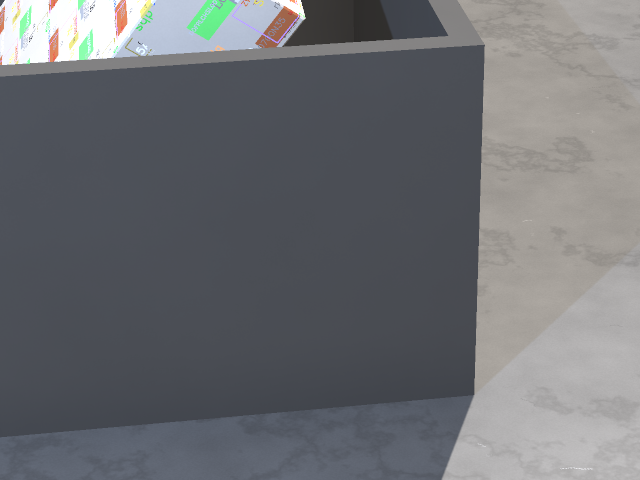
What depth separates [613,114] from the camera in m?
1.003

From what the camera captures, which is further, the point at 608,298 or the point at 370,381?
the point at 608,298

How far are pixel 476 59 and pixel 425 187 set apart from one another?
6.0 centimetres

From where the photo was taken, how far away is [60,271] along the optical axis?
0.668 meters

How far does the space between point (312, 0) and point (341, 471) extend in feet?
1.148

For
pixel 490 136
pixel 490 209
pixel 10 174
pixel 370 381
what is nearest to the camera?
pixel 10 174

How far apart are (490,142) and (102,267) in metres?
0.365

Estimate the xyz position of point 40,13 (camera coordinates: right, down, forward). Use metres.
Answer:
(-0.140, -0.113, 0.793)

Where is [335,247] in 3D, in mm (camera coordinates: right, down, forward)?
(7, 3, 679)

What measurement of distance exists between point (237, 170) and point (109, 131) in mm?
55

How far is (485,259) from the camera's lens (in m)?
0.838

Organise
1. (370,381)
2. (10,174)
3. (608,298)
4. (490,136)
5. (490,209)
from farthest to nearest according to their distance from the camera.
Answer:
1. (490,136)
2. (490,209)
3. (608,298)
4. (370,381)
5. (10,174)

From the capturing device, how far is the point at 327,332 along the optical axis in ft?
2.291

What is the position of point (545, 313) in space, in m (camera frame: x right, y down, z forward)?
(0.112, 0.036, 0.787)

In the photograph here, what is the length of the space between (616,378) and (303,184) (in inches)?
7.19

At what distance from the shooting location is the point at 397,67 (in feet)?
2.114

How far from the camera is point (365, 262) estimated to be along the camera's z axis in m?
0.684

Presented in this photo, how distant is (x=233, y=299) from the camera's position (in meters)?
0.685

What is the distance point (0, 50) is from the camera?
82.8 centimetres

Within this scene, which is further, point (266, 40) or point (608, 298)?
point (608, 298)

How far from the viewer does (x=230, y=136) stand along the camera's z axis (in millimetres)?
649

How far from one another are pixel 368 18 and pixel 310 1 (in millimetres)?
64
